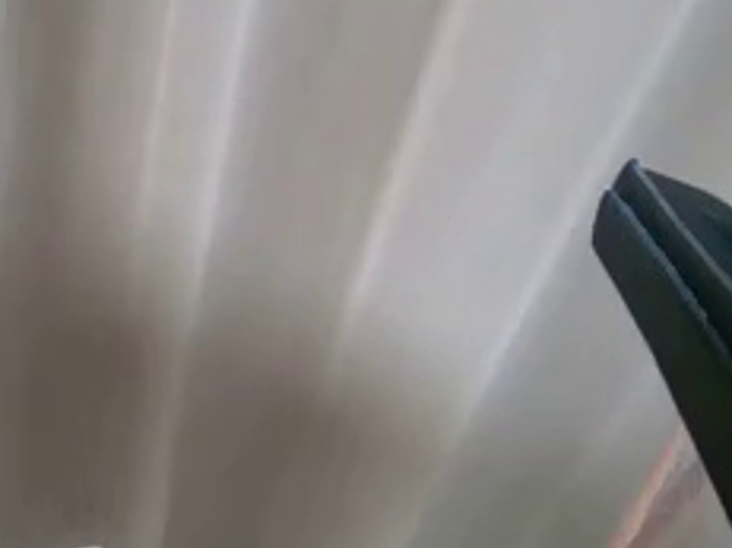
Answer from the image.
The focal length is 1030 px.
Along the camera's viewing axis, pixel (717,80) is 551 millimeters out.
The estimated distance from pixel (717,80) to pixel (651,93) is 31 millimeters.
Measured point to point, pixel (670,109) and pixel (654,14) are 55 millimeters apart.
The camera depth at pixel (651,93) is 564 millimeters.
The camera depth at pixel (654,14) is 536 millimeters.
